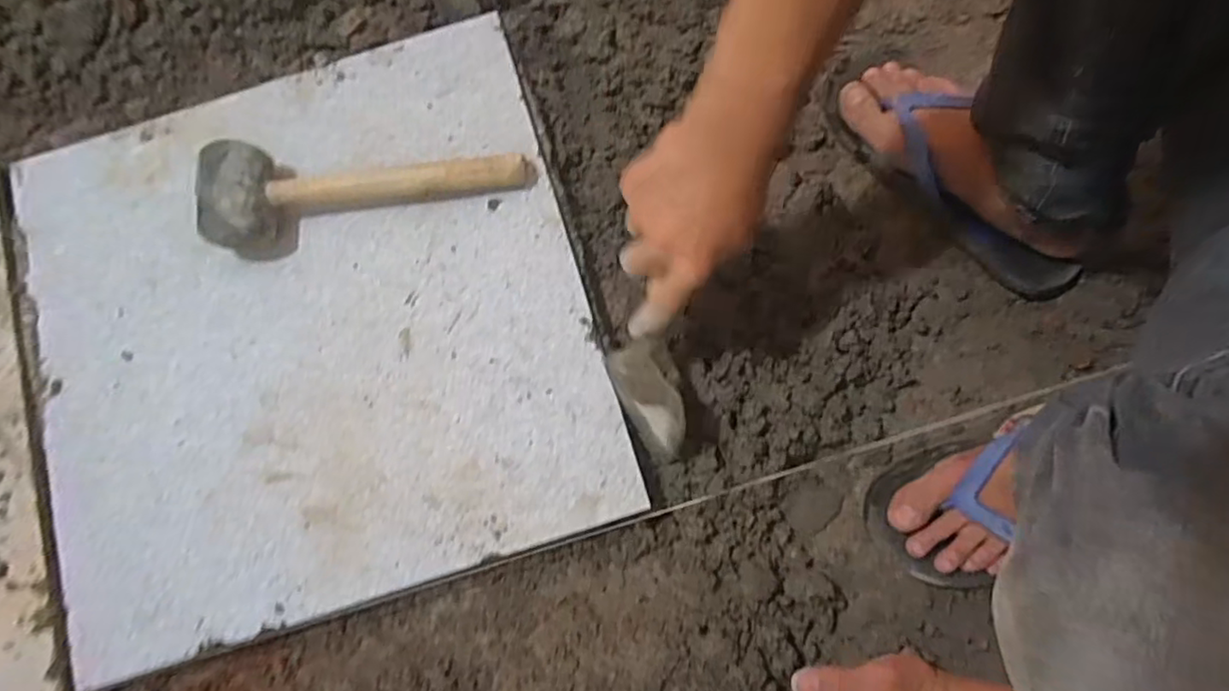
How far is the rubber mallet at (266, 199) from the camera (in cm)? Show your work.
Edges: (196, 165), (536, 180)
True size ≈ 30.1 cm
Size in the image = √((536 - 196)² + (180 - 165)²) = 340 px
Focal length ≈ 640 px
Depth = focal length × true size / size in the image = 640 × 30.1 / 340 = 56.7 cm
